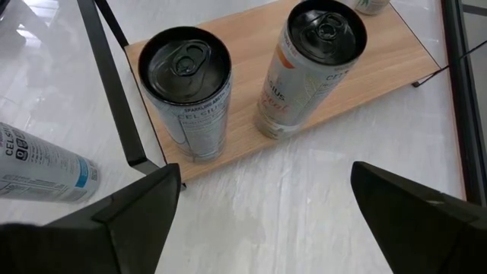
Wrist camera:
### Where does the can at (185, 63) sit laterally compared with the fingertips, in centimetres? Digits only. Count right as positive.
-4.5

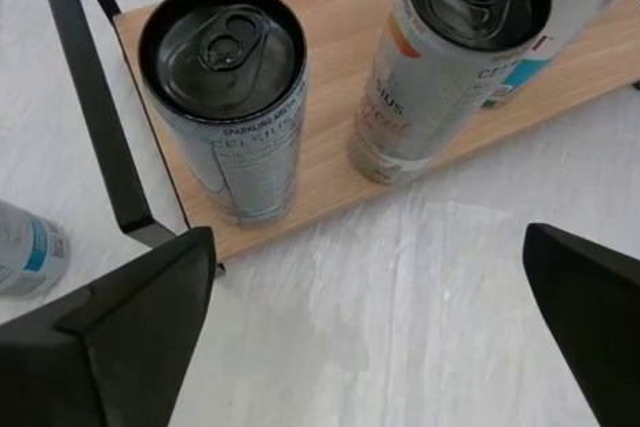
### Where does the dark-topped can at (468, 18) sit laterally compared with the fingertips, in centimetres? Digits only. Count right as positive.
4.0

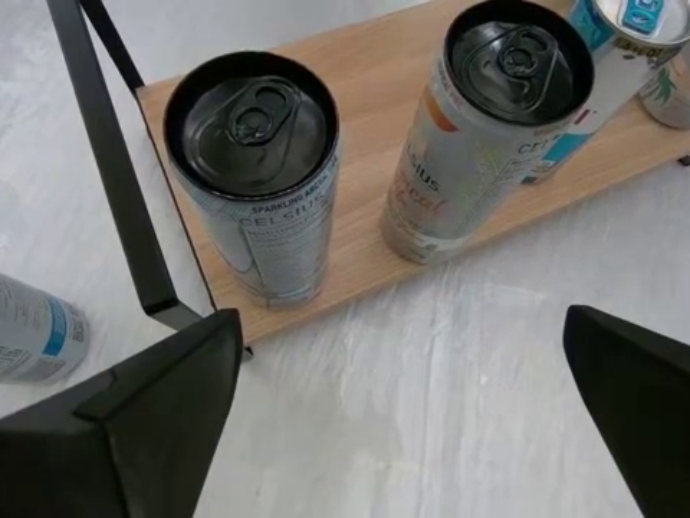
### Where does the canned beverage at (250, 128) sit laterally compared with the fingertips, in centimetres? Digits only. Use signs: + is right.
-4.5

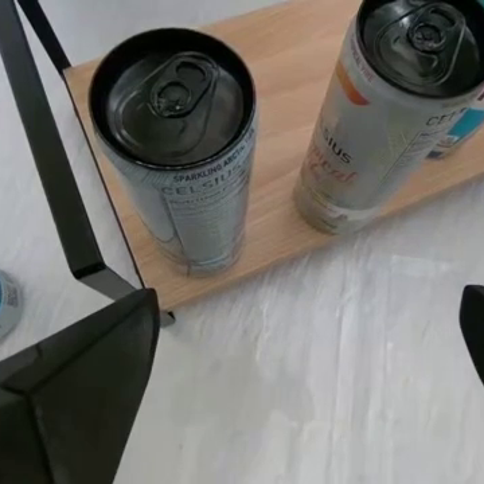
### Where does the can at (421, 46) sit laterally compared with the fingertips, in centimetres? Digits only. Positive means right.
4.5

